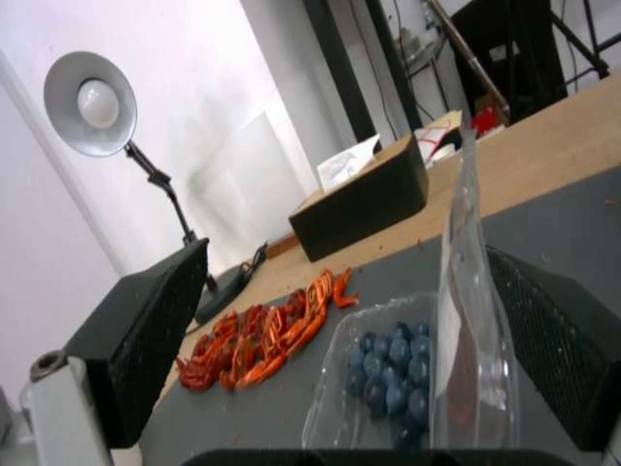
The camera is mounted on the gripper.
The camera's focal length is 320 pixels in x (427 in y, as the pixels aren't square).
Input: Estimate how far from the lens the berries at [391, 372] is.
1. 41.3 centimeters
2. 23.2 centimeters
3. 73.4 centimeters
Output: 2
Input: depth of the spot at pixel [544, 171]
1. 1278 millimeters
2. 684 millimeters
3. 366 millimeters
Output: 3
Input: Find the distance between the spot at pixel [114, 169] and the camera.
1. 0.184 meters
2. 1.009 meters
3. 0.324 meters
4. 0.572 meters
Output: 2
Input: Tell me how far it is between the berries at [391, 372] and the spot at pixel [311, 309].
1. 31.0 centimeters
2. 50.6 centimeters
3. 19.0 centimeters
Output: 3
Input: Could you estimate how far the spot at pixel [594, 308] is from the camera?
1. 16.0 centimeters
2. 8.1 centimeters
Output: 2
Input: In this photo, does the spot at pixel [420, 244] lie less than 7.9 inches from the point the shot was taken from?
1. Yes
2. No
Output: 2
